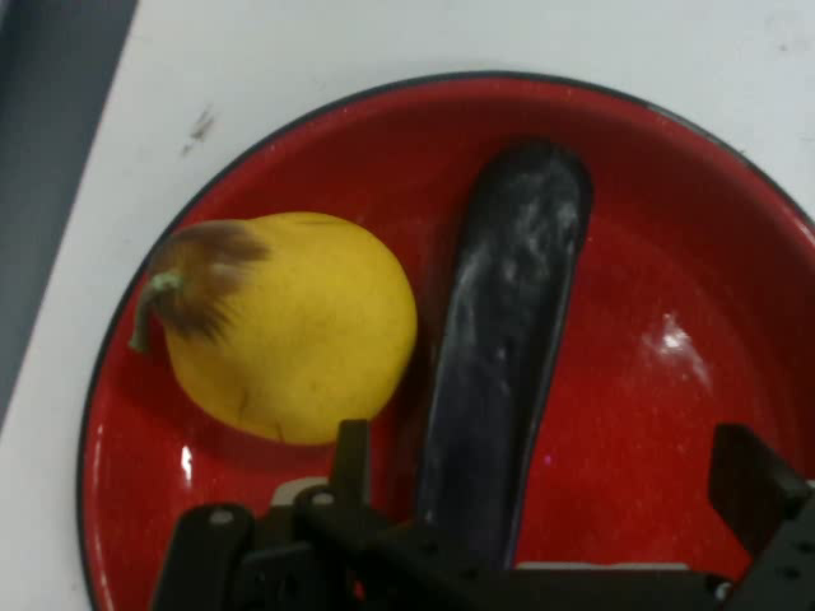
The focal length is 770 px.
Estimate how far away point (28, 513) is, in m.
0.277
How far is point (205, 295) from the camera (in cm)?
21.0
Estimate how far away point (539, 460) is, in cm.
25.9
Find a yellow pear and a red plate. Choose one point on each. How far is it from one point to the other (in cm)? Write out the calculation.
Yellow pear: pixel (284, 311), depth ≈ 21.5 cm
Red plate: pixel (689, 337), depth ≈ 26.0 cm
Offset in the image plane ≈ 12.9 cm
Depth offset = 26.0 - 21.5 = 4.5 cm
Distance = √(offset in the image plane² + depth offset²) = √(12.9² + 4.5²) = 13.7 cm
